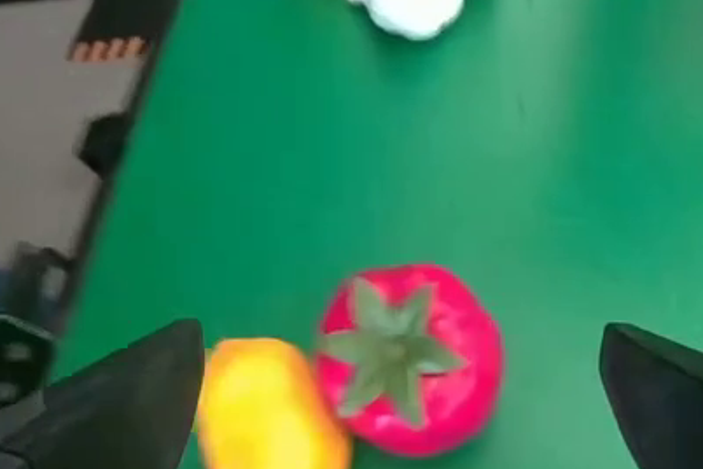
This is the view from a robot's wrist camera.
[request] how far away is the orange lemon at [268, 438] from the red fruit at [408, 359]
[reply] I'd say 5.7 cm.
[request] How wide is the red fruit where the fingers would close on it?
[reply] Around 6.4 cm, I'd say.
[request] Depth reading at the red fruit?
[reply] About 18.0 cm.
[request] camera to the orange lemon distance pls
[reply] Maybe 19.4 cm.
